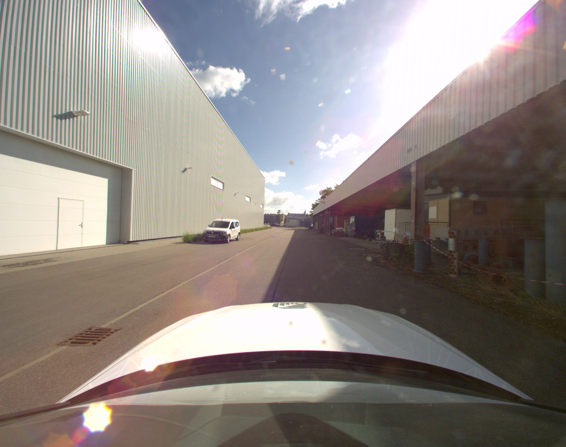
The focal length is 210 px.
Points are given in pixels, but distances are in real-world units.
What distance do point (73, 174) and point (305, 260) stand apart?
11.5m

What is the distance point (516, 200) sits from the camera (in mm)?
8833

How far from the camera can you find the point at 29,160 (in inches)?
326

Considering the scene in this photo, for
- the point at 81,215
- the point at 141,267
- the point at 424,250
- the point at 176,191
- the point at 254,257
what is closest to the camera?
the point at 424,250

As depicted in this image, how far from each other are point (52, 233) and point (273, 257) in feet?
31.2

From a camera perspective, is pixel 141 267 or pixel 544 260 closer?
pixel 544 260

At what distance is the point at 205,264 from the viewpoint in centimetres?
817

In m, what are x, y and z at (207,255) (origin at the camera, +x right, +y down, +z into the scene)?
(-3.78, 1.57, 10.10)

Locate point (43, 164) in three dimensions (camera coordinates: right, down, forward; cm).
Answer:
(-1003, -233, 871)

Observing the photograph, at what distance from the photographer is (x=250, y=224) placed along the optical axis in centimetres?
4398

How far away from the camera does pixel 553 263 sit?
3.92m

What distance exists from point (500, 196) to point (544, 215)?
6.35m

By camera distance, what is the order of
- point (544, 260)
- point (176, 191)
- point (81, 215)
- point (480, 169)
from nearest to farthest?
point (544, 260) < point (81, 215) < point (480, 169) < point (176, 191)

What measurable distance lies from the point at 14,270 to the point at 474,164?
20.2 meters

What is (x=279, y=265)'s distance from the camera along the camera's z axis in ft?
25.5

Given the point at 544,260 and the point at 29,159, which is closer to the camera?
the point at 544,260

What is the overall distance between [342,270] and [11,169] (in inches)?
490

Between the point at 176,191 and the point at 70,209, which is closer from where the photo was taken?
the point at 70,209

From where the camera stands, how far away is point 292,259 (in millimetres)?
9052

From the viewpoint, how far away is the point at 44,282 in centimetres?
507

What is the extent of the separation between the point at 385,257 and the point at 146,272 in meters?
8.21

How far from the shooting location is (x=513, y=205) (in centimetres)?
883

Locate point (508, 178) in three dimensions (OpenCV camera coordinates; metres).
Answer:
(14.99, -2.94, 14.32)
